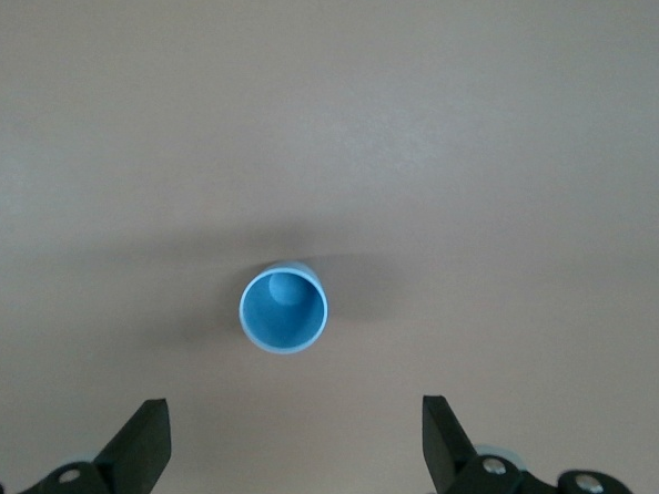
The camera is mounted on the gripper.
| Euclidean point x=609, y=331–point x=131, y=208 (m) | 0.556 |
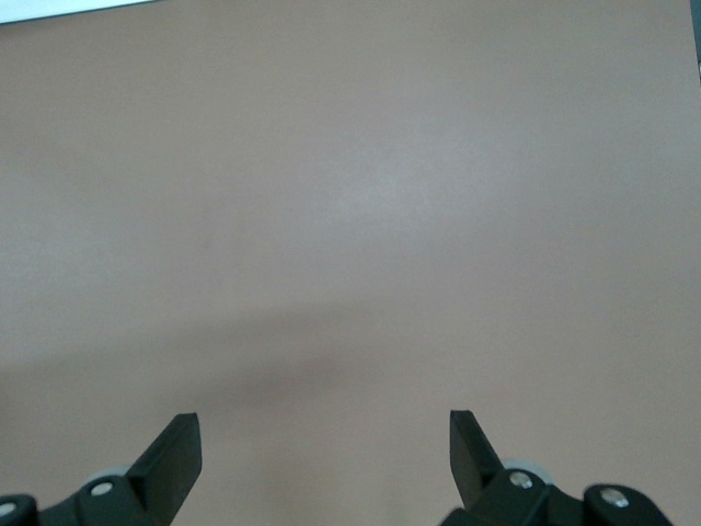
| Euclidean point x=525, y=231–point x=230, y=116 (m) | 0.477 |
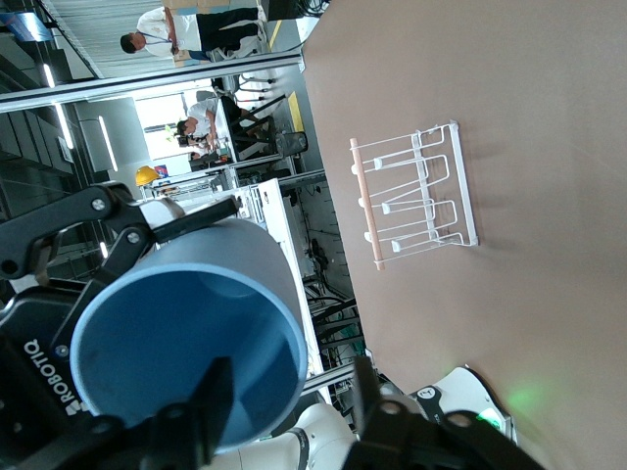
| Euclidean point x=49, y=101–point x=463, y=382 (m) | 1.486 |
